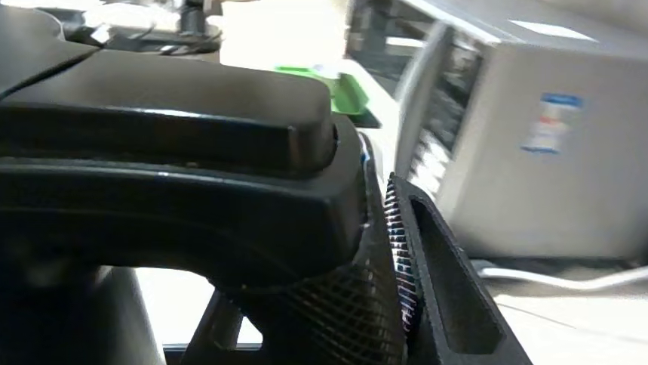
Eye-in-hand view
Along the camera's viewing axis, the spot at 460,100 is 53.1 centimeters out.
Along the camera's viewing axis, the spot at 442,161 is 56.5 centimeters out.
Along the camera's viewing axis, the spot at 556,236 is 63.5 centimeters out.
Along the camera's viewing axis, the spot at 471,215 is 58.4 centimeters out.
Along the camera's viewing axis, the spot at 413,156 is 63.3 centimeters out.
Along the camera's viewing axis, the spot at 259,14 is 157.0 centimeters out.
